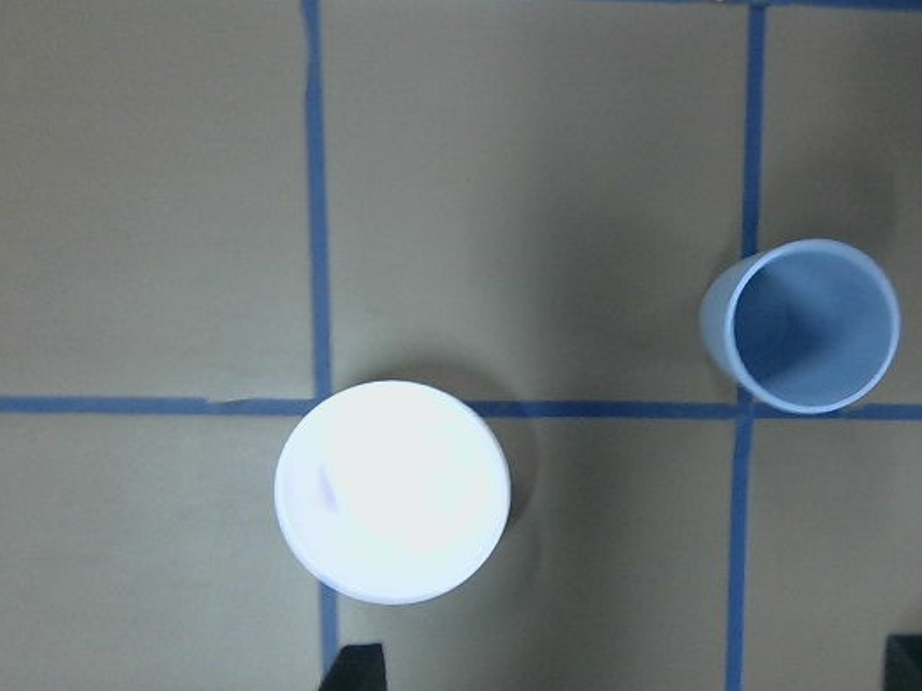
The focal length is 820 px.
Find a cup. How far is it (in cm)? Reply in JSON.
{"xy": [801, 320], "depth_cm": 44.3}
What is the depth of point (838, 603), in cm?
48.0
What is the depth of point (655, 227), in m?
0.440
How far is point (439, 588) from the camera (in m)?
0.444
